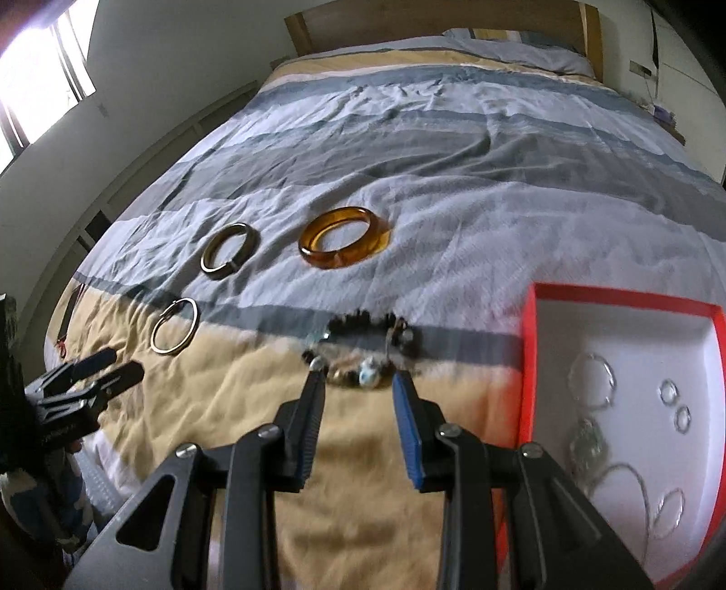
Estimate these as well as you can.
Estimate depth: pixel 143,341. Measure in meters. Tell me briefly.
In this image, the depth of pixel 143,341 is roughly 0.245 m.
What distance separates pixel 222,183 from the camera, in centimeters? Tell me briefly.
Pixel 222,183 is at a depth of 41.2 cm.
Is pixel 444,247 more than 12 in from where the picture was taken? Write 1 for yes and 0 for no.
0
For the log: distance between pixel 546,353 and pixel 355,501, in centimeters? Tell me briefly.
A string stretched from pixel 546,353 to pixel 355,501 would measure 14.5 cm.
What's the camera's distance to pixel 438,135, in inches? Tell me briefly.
The camera is separated from pixel 438,135 by 13.2 in.
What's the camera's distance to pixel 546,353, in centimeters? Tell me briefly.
From the viewpoint of this photo, pixel 546,353 is 14.9 cm away.
